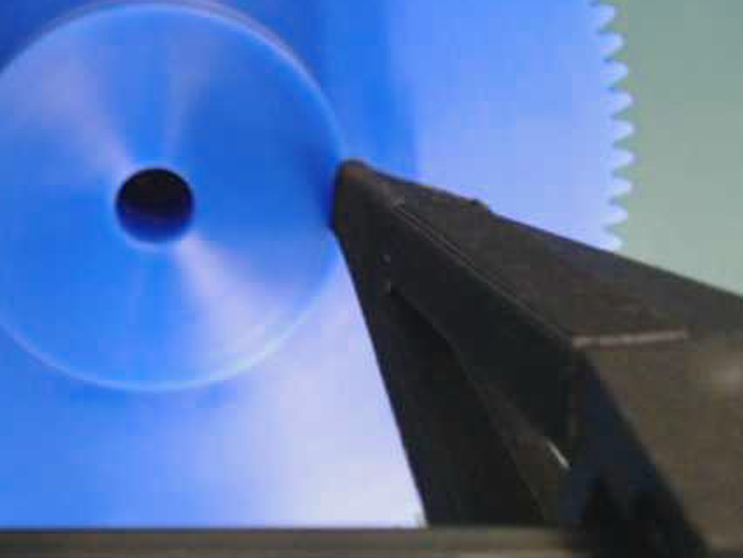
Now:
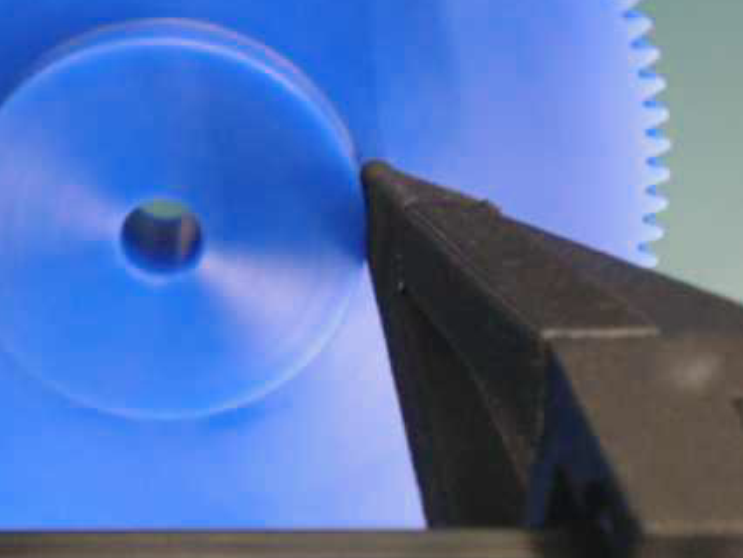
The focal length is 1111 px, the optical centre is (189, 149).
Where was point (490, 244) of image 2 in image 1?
on the gripper
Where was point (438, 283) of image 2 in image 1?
on the gripper
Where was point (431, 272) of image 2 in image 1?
on the gripper
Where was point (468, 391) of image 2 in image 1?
on the gripper
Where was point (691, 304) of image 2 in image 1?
on the gripper
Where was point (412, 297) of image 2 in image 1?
on the gripper
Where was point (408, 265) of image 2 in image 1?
on the gripper
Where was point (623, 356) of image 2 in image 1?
on the gripper
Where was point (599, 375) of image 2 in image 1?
on the gripper
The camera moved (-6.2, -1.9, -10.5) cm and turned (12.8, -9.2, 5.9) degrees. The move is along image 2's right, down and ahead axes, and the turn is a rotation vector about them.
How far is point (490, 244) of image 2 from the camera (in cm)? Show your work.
Match in image 1: it moves with the camera, so can't triangulate
Estimated depth ≈ 12.0 cm
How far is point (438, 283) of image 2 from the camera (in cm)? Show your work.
Match in image 1: it moves with the camera, so can't triangulate
Estimated depth ≈ 12.2 cm
